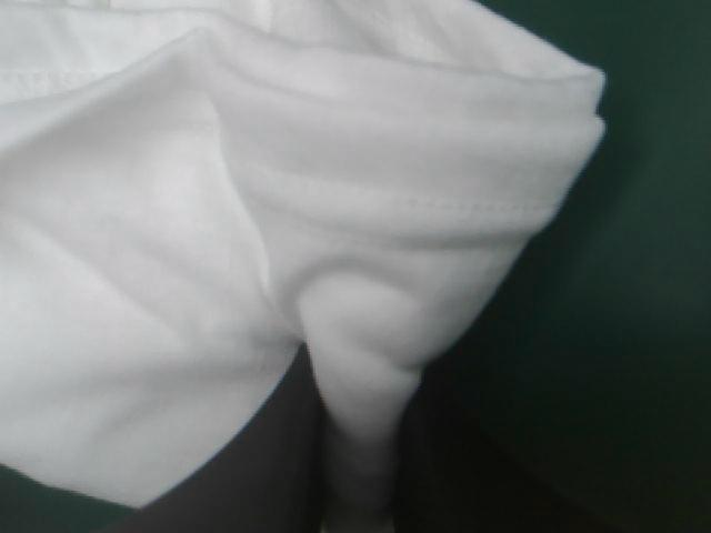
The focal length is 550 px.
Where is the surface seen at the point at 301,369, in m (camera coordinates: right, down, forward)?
(-0.010, 0.025, 0.106)

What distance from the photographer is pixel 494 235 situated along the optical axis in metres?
0.093

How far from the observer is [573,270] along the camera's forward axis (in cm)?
8.9

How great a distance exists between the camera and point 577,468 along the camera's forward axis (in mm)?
92

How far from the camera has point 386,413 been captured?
0.316ft

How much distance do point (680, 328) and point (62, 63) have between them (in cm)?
15.4

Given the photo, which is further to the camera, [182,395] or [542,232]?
[182,395]

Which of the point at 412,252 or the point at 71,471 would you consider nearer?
the point at 412,252

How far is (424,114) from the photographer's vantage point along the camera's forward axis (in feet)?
0.309

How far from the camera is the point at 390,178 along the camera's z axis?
0.313ft

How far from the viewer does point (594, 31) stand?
0.273ft

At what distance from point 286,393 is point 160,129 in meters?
0.077

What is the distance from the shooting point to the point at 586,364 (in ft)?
0.293

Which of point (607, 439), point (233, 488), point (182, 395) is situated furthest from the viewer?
point (182, 395)

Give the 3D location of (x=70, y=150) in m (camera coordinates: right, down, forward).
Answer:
(-0.072, -0.023, 0.141)

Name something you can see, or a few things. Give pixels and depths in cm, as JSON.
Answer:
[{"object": "T-shirt", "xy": [222, 222], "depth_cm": 12.7}]

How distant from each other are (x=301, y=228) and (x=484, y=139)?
0.122ft

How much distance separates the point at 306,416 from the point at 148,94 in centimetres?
9.0
